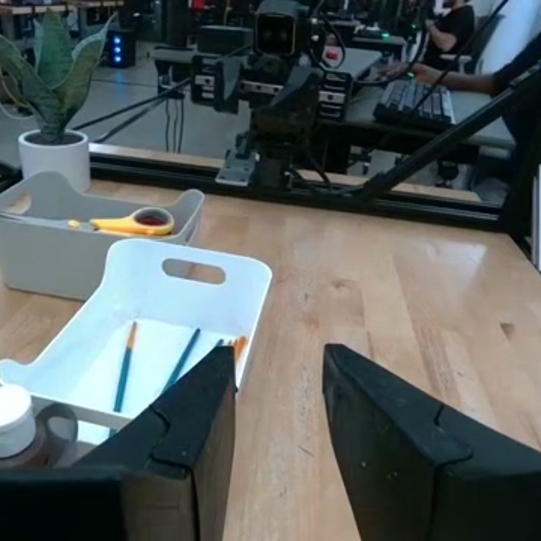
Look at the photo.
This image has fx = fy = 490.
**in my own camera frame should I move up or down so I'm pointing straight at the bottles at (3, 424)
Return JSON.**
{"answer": "down"}

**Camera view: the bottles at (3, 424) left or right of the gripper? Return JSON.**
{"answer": "left"}

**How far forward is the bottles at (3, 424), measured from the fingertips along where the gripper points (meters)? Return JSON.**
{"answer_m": 0.08}

